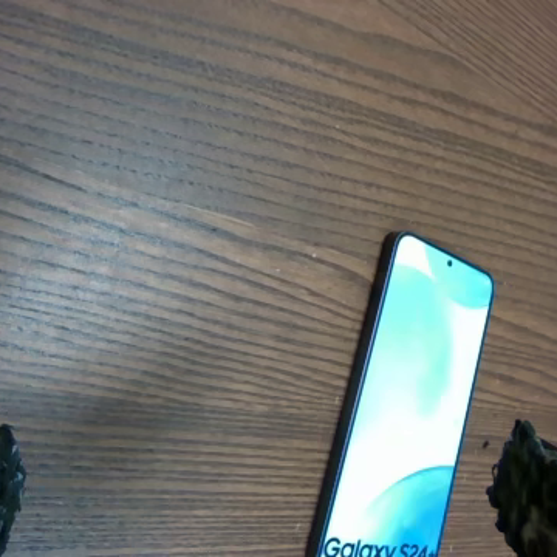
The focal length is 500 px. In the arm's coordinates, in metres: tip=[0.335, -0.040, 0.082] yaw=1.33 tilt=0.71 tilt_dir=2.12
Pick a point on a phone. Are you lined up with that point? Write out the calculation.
Phone: pixel (410, 389)
Spot straight below the gripper: (127, 380)
Error right in the picture ~ 0.131 m
Error up in the picture ~ -0.013 m
Picture right, in the arm's axes = (cos(yaw), sin(yaw)) = (cos(1.33), sin(1.33)) = (0.238, 0.971)
Picture up, in the arm's axes = (-sin(yaw), cos(yaw)) = (-0.971, 0.238)
Move = error right * picture right + error up * picture up = 0.131 * (0.238, 0.971) + (-0.013) * (-0.971, 0.238) = (0.044, 0.124) m
New position = tip + move = (0.335, -0.040) + (0.044, 0.124) = (0.379, 0.084) m
Distance to move = sqrt(0.044**2 + 0.124**2) = 0.132 m
Lined up (within 0.02 m)? 0.132 >= 0.02, so no
